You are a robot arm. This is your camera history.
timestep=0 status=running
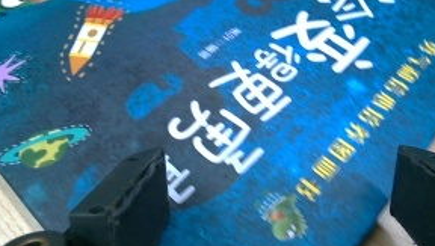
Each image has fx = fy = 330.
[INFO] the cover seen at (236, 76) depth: 0.136 m
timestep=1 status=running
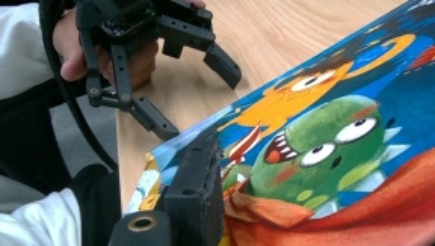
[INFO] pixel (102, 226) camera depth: 0.319 m
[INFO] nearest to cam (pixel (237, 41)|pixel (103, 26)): pixel (103, 26)
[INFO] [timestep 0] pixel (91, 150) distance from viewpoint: 0.108 m
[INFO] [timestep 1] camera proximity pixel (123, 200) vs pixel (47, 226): pixel (123, 200)
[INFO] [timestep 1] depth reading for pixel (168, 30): 0.289 m
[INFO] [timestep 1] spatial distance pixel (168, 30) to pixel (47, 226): 0.222 m
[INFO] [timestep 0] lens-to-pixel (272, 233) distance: 0.101 m
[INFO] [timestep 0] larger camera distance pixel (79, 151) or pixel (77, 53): pixel (77, 53)
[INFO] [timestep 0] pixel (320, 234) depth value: 0.099 m
